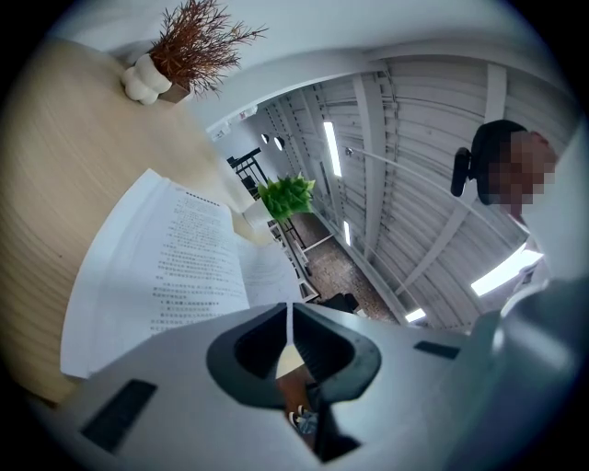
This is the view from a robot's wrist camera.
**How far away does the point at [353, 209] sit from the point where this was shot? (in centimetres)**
Looks like 390.9 centimetres.

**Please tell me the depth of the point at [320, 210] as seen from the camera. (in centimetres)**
Looks like 476.2 centimetres.

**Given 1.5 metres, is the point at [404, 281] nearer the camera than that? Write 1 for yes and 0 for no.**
0

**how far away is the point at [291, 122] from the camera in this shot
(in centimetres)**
Roughly 403.6 centimetres from the viewpoint.

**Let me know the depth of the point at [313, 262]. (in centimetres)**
I'd say 450.6 centimetres.

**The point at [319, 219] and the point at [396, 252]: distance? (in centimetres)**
That's roughly 259.1 centimetres.

